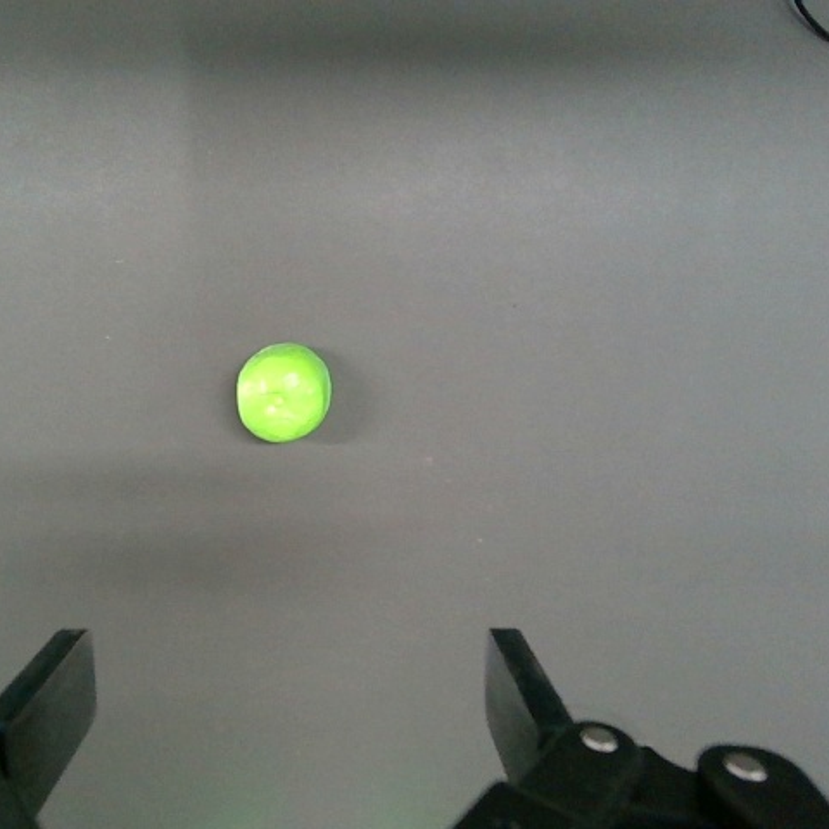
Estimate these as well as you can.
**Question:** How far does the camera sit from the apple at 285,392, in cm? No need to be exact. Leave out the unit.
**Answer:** 50

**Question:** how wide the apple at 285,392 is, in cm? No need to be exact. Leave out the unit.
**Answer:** 7

